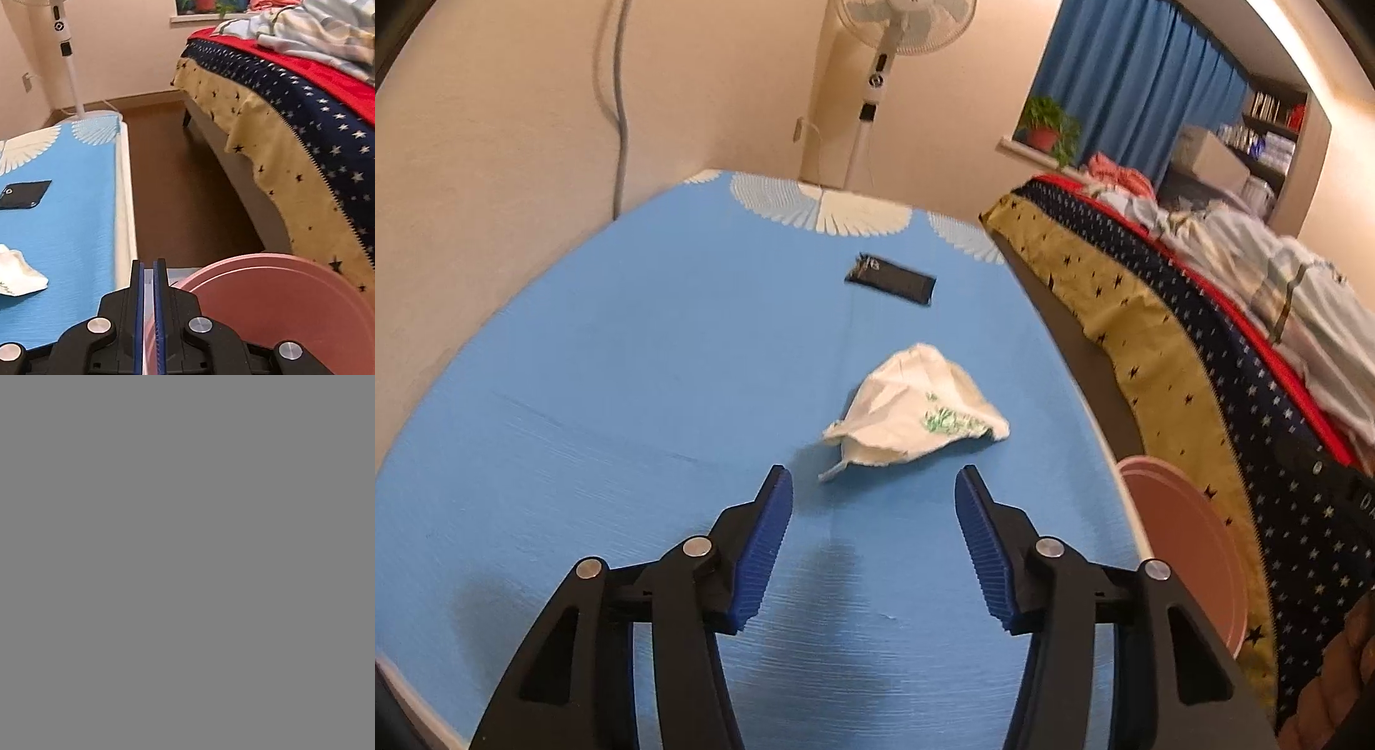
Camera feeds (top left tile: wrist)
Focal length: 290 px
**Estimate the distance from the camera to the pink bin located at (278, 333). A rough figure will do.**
Around 14 inches

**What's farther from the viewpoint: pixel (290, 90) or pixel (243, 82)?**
Pixel (243, 82)

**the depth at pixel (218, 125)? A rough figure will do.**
Around 30 inches

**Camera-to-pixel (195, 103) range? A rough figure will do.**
Around 39 inches

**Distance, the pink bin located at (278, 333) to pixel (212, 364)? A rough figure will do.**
Around 14 inches

